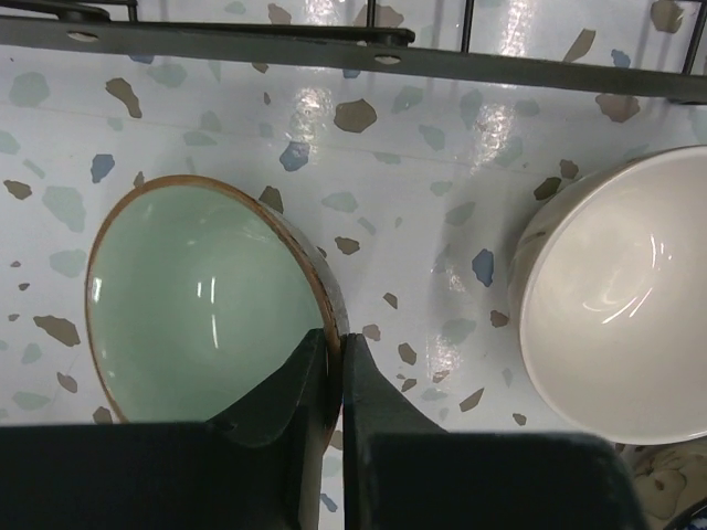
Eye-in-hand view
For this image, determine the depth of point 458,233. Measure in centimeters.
21.2
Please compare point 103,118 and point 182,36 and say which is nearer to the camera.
point 182,36
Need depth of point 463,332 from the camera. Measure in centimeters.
22.8
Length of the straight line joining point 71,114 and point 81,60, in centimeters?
2.4
